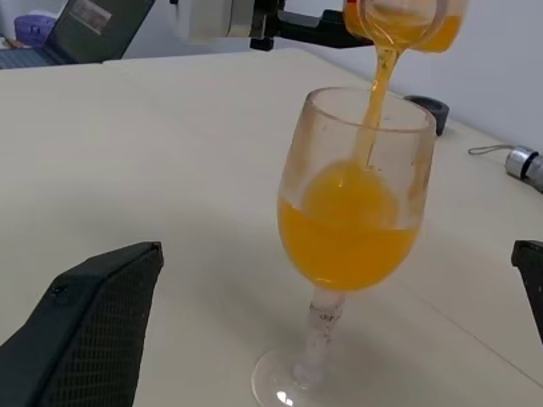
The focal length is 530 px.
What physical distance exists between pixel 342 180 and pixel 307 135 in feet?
0.086

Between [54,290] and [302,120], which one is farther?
[302,120]

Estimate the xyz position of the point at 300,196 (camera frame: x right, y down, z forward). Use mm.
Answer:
(13, -3, 237)

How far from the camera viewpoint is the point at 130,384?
84mm

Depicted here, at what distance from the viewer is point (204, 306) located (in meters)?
0.352

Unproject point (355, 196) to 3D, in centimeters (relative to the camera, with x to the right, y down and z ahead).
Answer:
(3.6, -0.3, 22.4)

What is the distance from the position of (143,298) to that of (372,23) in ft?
0.617

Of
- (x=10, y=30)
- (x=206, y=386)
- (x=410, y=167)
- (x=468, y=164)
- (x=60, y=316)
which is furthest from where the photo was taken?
(x=10, y=30)

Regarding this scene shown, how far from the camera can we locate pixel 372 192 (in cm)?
22.4

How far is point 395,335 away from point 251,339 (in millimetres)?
99

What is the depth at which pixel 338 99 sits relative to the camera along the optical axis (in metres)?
0.242

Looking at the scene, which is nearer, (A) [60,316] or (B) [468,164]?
(A) [60,316]

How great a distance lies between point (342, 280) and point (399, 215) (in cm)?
4.2

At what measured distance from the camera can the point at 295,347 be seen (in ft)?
1.087

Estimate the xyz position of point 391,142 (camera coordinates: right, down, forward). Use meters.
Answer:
(0.050, -0.026, 0.218)

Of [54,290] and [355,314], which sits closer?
[54,290]

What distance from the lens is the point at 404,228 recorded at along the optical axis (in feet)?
0.778

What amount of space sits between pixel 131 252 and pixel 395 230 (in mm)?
163

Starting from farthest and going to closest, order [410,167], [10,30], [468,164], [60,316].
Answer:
[10,30], [468,164], [410,167], [60,316]

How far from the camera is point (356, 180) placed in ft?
0.730

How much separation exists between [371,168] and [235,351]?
0.159m

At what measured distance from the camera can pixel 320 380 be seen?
302 mm

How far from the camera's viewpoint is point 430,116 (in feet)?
0.775
